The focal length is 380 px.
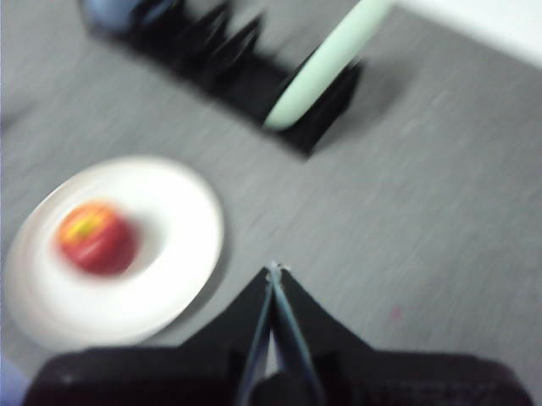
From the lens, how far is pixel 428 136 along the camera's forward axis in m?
0.548

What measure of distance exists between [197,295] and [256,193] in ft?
0.469

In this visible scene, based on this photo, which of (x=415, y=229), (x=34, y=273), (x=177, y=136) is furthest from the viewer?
(x=177, y=136)

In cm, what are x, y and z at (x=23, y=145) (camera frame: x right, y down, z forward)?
(-31.6, -7.1, 47.6)

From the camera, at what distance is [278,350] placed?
0.112 m

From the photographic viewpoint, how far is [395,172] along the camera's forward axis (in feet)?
1.667

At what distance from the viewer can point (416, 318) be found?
406 mm

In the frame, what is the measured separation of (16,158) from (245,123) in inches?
11.19

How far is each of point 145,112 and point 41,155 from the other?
0.137 metres

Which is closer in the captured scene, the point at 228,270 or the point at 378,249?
the point at 228,270

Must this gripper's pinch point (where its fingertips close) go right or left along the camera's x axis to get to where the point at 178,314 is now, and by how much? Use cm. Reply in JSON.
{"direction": "left", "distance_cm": 9.5}

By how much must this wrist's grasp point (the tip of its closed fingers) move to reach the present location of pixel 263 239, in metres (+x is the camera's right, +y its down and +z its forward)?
(-0.016, 0.018, 0.306)

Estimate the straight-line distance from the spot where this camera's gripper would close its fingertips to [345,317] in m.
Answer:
0.291

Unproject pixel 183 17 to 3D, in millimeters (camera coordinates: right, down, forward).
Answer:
(-142, -278, 576)

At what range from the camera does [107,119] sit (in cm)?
50.9

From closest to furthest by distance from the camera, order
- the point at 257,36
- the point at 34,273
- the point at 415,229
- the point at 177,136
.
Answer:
1. the point at 34,273
2. the point at 415,229
3. the point at 177,136
4. the point at 257,36

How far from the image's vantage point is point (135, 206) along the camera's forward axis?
0.445 meters

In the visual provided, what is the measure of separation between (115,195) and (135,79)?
0.198 metres

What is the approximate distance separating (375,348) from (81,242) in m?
0.299

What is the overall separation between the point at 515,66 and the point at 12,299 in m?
0.789

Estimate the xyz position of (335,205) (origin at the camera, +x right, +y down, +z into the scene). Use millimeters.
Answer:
(72, 5, 472)

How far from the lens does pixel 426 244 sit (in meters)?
0.454

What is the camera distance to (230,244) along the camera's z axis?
43.4 cm

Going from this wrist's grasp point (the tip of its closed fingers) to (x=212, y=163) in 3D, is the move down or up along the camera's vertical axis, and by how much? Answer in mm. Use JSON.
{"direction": "up", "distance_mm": 75}

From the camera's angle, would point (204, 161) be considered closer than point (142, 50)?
Yes

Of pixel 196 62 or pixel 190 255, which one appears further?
pixel 196 62

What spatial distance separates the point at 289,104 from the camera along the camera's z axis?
1.317 feet
